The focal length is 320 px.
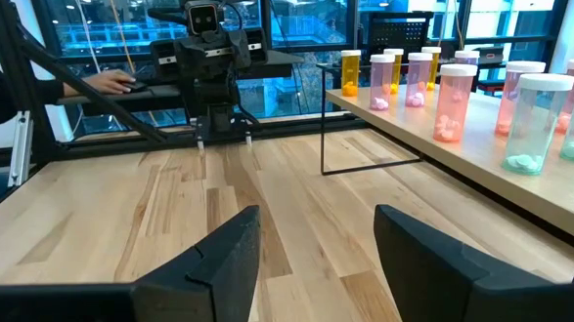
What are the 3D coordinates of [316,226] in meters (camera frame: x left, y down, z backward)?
(-0.039, 0.087, -0.415)

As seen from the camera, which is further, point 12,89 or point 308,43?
point 308,43

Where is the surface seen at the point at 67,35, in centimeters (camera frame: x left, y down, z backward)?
(187.7, -107.6, -272.5)

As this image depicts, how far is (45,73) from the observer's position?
66.6 centimetres

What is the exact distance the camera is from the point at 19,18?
0.58 metres

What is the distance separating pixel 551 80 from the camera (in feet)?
0.65

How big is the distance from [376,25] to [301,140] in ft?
6.09

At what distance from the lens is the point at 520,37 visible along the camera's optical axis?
392.9 cm

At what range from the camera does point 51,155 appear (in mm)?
656

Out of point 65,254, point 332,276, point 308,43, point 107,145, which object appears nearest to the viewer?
point 332,276

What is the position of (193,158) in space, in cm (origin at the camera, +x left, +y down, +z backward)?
(19.2, -0.5, -65.4)

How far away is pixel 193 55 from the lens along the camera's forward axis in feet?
1.61

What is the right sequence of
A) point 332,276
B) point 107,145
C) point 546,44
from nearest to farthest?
point 332,276, point 107,145, point 546,44

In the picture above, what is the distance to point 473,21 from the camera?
3828 mm

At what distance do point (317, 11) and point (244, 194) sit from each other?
3.53 m

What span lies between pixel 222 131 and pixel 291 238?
40.5 centimetres

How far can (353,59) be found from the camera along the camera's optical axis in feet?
1.49

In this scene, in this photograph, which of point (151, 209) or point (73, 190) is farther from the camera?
point (73, 190)

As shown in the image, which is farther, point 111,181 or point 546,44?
point 546,44

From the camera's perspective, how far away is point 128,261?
36.1 centimetres

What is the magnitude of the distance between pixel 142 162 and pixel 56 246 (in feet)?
0.88

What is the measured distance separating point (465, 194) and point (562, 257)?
15.3 cm

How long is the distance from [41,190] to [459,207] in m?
0.67
